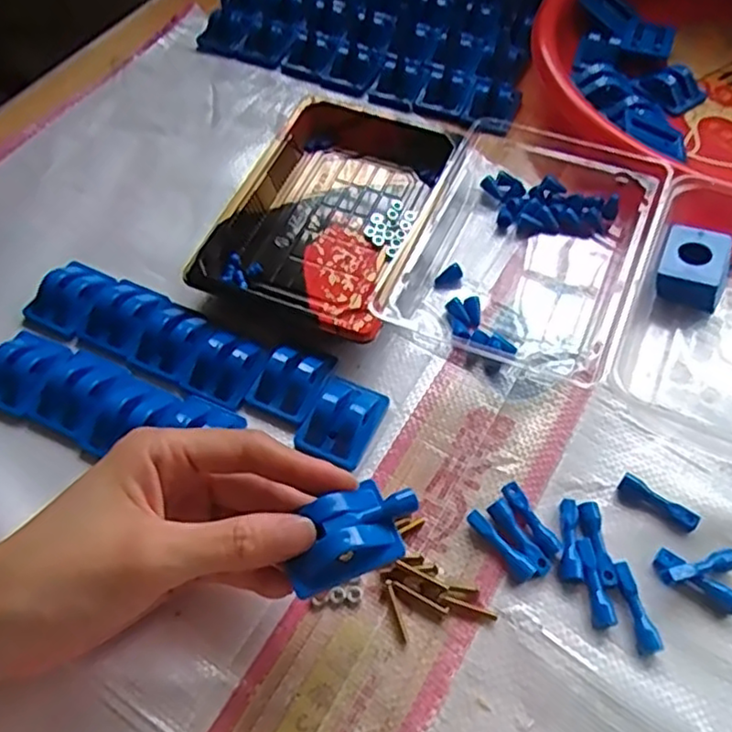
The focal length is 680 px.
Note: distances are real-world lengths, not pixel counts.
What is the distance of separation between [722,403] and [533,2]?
13.53 inches

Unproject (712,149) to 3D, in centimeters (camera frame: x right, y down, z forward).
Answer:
(23.4, -14.6, 45.7)

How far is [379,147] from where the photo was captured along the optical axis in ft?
1.454

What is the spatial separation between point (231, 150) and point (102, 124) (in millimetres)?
91

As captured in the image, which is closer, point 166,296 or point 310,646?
point 310,646

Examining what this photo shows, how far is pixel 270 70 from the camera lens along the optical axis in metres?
0.512

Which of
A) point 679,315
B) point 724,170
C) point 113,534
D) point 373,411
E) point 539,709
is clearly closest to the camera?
point 113,534

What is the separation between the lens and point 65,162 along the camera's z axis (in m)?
0.450

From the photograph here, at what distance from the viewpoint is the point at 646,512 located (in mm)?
316

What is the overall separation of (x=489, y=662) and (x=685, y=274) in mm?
233

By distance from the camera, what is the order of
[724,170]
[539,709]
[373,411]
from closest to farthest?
1. [539,709]
2. [373,411]
3. [724,170]

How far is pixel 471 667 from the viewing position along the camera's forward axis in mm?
279

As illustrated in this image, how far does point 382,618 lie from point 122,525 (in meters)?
0.118

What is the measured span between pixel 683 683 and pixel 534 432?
124 millimetres

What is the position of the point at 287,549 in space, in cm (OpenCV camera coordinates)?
(-2.9, 6.8, 25.0)

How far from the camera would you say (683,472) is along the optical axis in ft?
1.078

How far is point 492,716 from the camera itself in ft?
0.888

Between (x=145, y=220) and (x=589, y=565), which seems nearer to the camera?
(x=589, y=565)

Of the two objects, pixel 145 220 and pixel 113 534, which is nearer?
pixel 113 534

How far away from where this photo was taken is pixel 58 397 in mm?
337

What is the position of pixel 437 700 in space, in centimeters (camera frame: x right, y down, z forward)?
(2.9, 13.5, 27.2)

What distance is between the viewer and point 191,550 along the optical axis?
0.238 meters

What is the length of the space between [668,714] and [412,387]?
0.183 metres
